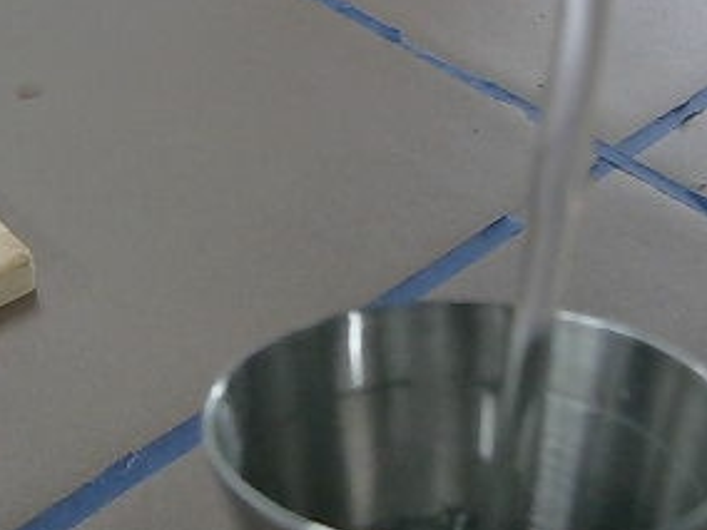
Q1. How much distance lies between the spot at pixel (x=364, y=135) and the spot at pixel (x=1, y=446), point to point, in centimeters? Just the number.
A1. 21.6

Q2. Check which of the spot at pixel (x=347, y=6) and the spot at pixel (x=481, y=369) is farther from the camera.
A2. spot at pixel (x=347, y=6)

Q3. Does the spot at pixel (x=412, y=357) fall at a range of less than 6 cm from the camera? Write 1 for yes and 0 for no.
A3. 0

